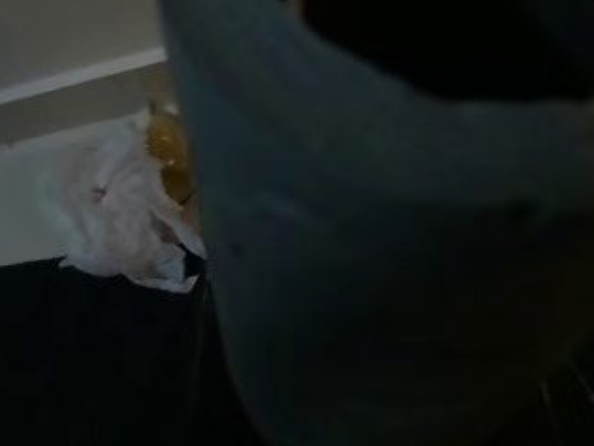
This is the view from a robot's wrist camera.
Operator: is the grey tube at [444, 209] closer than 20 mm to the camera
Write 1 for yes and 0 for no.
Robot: 0
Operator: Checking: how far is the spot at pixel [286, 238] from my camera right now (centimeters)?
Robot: about 5.0 cm
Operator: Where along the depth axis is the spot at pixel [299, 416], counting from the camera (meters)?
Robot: about 0.064 m
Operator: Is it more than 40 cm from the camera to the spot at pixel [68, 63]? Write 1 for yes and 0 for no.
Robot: 1
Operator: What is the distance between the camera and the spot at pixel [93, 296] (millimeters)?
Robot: about 720 mm
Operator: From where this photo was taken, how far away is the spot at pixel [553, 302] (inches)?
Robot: about 2.1 in
